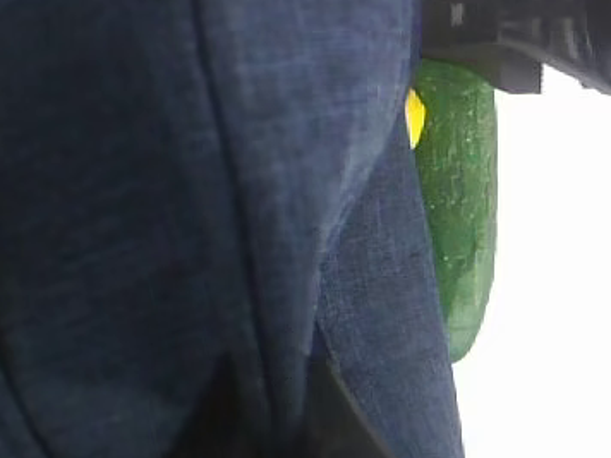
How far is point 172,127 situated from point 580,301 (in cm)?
40.4

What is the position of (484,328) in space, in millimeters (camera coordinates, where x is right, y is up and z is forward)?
(89, -49, 428)

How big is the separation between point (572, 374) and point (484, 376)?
62mm

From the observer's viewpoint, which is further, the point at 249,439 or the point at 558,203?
the point at 558,203

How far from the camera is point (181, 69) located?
0.319 feet

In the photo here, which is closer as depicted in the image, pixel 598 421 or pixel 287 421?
pixel 287 421

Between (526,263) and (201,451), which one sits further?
(526,263)

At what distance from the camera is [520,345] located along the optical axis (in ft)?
1.451

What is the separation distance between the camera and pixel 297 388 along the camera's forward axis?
0.342ft

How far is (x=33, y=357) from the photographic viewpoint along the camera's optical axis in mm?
111

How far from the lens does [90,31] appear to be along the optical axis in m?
0.098

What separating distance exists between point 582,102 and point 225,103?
0.411 meters

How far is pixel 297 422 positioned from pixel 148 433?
0.028 meters

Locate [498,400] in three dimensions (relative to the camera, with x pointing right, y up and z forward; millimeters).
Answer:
(96, -85, 432)

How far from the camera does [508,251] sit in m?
0.440

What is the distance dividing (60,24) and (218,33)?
0.019 m

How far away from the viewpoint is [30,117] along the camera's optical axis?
102 mm

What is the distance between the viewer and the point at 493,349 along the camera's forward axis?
0.432 meters

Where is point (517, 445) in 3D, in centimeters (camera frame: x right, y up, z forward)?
(10.6, -10.8, 43.8)

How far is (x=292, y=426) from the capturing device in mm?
97
